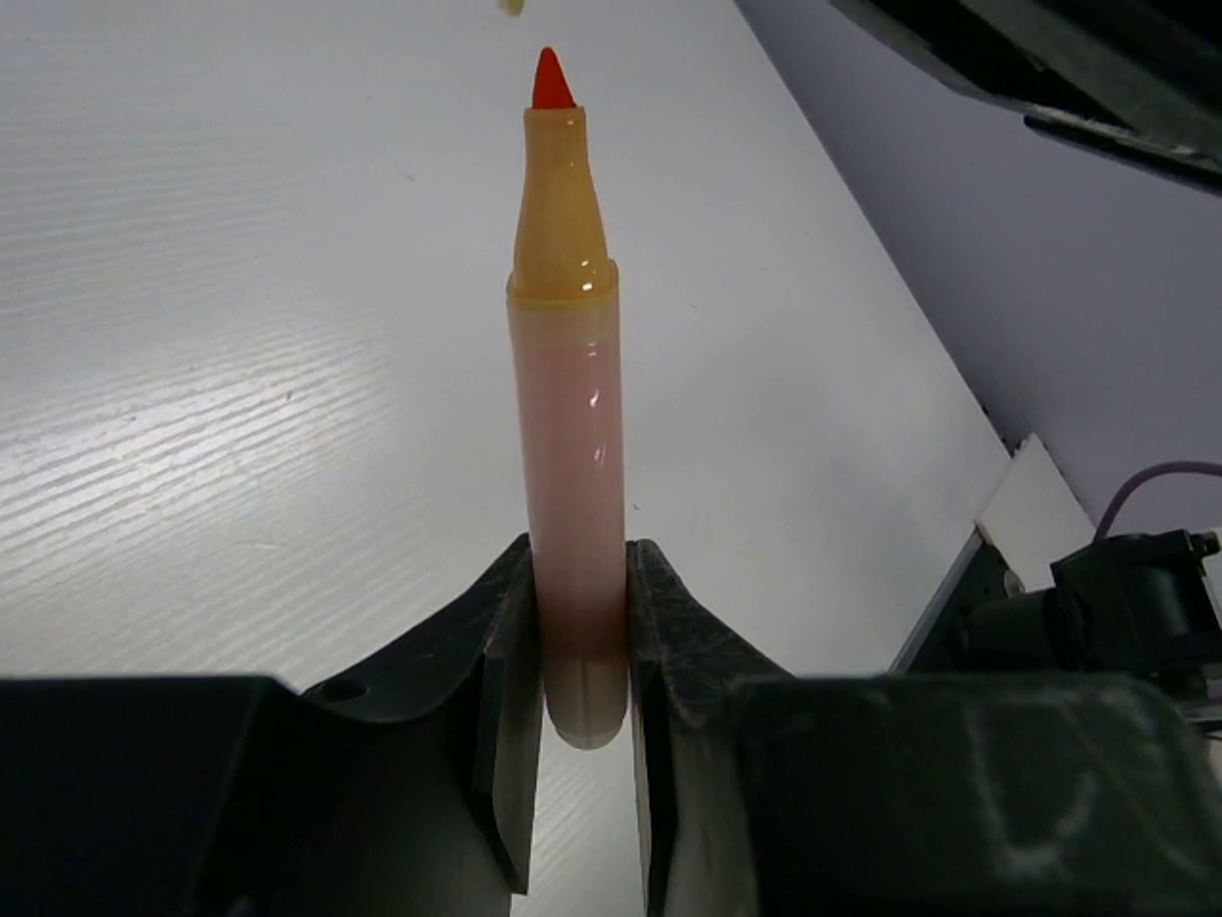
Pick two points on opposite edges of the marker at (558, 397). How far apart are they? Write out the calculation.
True size ≈ 1.3 cm
Opposite edges: (518, 399), (620, 396)
Apparent size = √((620 − 518)² + (399 − 396)²) = 102 px
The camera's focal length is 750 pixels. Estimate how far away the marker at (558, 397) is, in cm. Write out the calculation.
Depth = focal length × true size ÷ apparent size = 750 × 1.3 ÷ 102 = 9.6 cm
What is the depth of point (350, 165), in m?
0.326
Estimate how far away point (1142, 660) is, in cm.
37.0
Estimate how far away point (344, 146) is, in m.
0.328
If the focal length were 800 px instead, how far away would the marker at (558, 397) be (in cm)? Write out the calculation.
Depth = focal length × true size ÷ apparent size = 800 × 1.3 ÷ 102 = 10.2 cm
